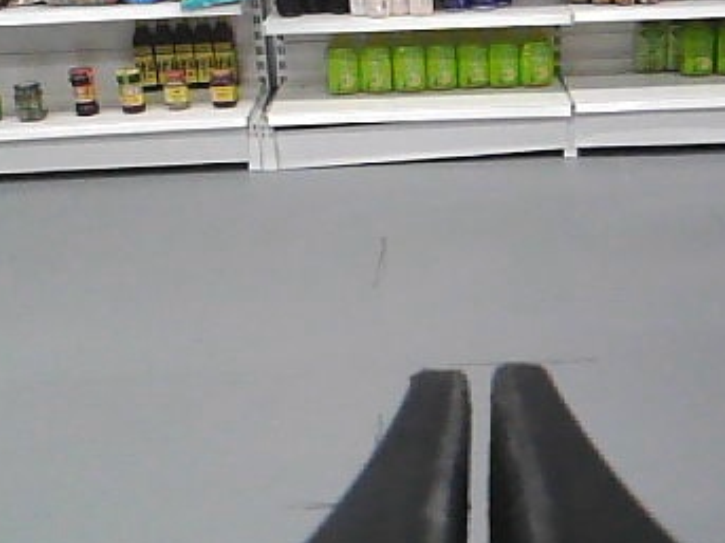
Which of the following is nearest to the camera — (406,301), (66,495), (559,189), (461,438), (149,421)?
(461,438)

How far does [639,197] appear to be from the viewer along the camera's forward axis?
2.649 meters

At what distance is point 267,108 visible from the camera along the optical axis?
300.2 cm

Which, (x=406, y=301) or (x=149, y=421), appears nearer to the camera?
(x=149, y=421)

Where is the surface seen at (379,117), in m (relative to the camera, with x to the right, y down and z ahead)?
(0.044, -0.437, 2.947)

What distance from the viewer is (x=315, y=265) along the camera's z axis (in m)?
2.431

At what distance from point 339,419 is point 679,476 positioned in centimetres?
58.8

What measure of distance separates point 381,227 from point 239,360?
65.2 centimetres

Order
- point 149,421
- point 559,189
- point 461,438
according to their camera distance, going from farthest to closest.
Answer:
point 559,189
point 149,421
point 461,438

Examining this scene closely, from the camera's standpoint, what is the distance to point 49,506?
173.2 centimetres

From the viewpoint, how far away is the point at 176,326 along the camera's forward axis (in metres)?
2.226

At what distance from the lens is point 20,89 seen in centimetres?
314.1

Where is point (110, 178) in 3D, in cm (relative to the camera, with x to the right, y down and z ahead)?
(-70.1, -26.4, 301.1)

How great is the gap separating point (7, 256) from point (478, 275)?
1.137 m

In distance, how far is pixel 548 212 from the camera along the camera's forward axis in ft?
8.553

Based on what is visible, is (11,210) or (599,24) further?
(599,24)

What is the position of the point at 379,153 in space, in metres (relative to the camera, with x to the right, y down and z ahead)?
(0.045, -0.338, 2.982)

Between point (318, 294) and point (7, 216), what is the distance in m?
0.994

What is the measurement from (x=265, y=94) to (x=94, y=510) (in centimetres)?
162.0

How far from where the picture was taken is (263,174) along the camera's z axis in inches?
116.34

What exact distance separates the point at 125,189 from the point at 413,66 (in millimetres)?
886

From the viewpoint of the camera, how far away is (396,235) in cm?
254.2

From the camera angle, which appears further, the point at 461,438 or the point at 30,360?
the point at 30,360
